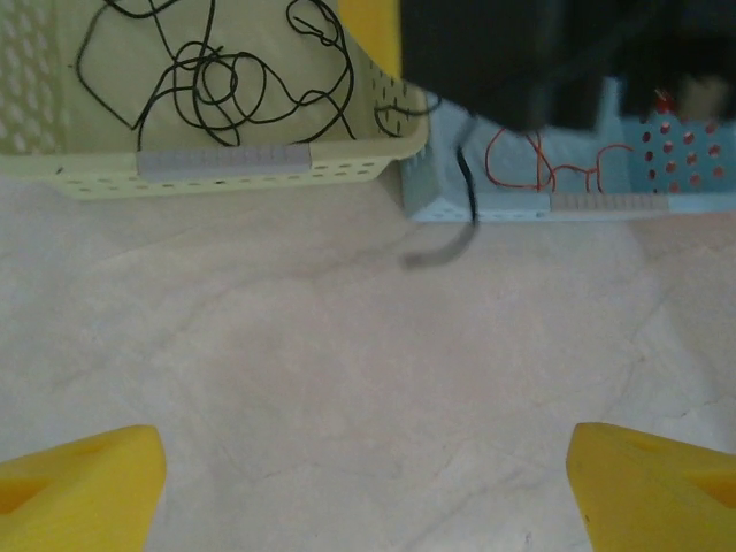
need to line the fingers up with the blue basket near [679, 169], which way, left or right? Tell me briefly.
Answer: Hmm, right.
what is distance of the blue basket to the camera
Roughly is fine. Tell me briefly.
Answer: 32 cm from the camera.
